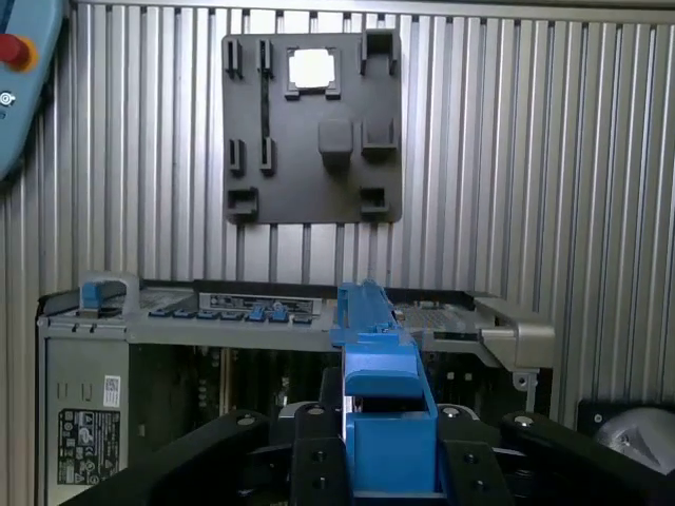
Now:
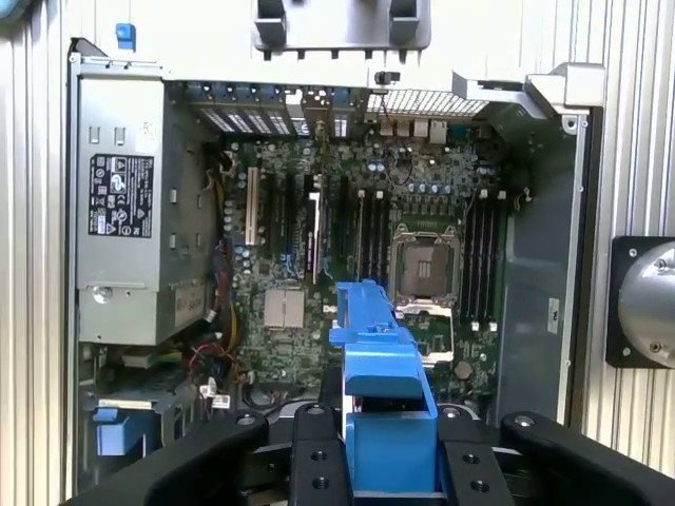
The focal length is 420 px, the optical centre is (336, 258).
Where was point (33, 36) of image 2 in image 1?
[12, 209]
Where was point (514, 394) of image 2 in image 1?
out of view
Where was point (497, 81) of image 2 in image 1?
[453, 332]
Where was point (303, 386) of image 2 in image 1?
out of view
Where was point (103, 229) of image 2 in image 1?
[73, 477]
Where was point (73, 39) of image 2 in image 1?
[41, 300]
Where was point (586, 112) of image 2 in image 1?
[537, 370]
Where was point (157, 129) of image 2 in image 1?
[123, 385]
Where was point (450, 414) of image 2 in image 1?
on the gripper
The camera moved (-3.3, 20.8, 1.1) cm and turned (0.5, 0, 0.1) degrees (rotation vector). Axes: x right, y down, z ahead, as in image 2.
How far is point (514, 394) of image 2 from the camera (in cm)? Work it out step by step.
In image 1: out of view, so can't triangulate
Depth by eye: about 44.3 cm
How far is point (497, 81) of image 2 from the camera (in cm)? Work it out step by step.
In image 1: (453, 332)
Lens distortion: small
Without the rotation = (453, 332) rotated by (-0.5, 0, -0.1) degrees = (453, 336)
Shift in y = 336 - 81 = 255 px
Pixels from centre = 336 - 258 = 78 px
Depth = (focal length * move down - pixels from centre * move ahead) / shift = (420 * 20.8 - 78 * 1.1) / 255 = (8736 - 85.8) / 255 = 8650.2 / 255 = 33.9 cm
